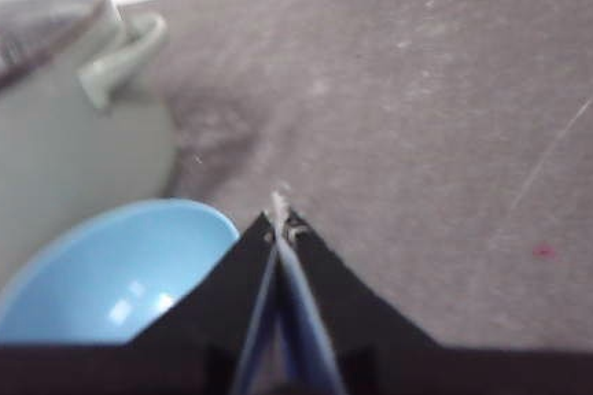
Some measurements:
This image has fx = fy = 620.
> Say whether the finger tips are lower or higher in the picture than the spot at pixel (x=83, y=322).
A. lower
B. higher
B.
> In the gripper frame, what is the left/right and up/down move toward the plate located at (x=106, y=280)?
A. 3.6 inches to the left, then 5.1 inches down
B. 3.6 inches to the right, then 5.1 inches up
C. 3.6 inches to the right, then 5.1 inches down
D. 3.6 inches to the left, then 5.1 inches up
A.
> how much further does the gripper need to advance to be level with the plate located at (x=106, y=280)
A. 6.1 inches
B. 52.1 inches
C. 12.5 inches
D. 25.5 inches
A.
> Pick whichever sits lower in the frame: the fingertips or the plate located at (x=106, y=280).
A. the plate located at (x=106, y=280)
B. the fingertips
A.
